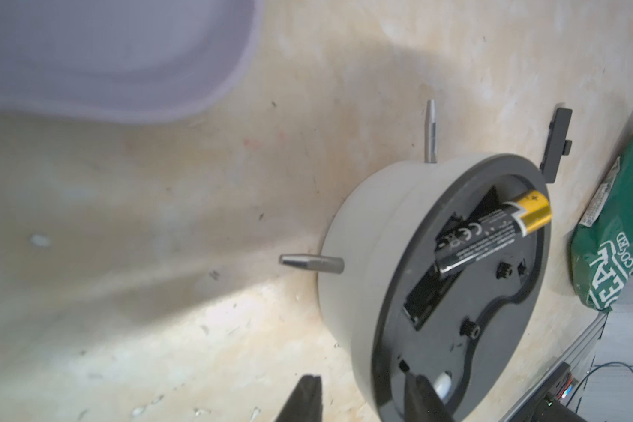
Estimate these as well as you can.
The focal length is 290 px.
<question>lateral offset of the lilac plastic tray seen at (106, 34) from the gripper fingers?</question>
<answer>left: 59 millimetres</answer>
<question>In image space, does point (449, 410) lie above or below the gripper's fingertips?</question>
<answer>below</answer>
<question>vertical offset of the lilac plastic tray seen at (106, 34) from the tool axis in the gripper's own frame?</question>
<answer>up: 94 millimetres</answer>
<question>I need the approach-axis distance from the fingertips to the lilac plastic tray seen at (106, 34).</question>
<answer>about 18 millimetres</answer>
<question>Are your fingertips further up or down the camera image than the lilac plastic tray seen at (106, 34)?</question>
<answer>down</answer>
